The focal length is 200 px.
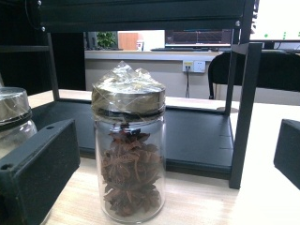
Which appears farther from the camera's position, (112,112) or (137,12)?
(137,12)

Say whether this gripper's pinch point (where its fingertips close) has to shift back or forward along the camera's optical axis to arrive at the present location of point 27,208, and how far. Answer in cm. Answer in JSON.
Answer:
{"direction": "back", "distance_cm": 5.4}

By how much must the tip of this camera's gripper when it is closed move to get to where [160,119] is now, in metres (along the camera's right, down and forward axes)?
(-0.004, -0.001, 0.065)

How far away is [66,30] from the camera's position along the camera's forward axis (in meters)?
0.48

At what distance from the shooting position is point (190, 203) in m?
0.21

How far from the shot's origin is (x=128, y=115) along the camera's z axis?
15.9cm

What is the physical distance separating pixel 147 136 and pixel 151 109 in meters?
0.02

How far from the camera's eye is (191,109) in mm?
463

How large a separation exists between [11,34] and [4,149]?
1818mm

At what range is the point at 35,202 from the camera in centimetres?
6.2

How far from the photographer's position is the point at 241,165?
223mm

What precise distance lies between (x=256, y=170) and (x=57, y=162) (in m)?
0.27

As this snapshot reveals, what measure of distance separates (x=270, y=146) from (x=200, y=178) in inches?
6.41

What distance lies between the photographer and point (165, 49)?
2.11 metres

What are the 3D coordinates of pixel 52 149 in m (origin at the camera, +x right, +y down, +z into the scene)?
(-0.034, 0.013, 0.072)

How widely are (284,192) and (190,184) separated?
10.6 cm

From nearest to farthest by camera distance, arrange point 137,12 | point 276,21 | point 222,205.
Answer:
point 222,205 < point 137,12 < point 276,21

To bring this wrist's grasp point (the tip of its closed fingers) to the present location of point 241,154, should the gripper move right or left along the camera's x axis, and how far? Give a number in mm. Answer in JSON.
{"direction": "right", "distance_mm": 87}

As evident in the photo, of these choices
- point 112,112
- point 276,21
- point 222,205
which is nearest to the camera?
point 112,112

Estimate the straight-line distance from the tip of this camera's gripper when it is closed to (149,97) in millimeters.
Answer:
53

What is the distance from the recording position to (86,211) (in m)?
0.21

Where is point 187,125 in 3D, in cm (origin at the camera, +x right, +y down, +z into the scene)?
(7.2, 2.4, 39.2)

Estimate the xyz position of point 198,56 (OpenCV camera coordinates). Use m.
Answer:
(0.439, -0.506, 1.833)

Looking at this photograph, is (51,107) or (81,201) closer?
(81,201)

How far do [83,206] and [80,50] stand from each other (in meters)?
1.68

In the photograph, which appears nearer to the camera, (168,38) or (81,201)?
(81,201)

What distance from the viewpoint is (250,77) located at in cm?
19.0
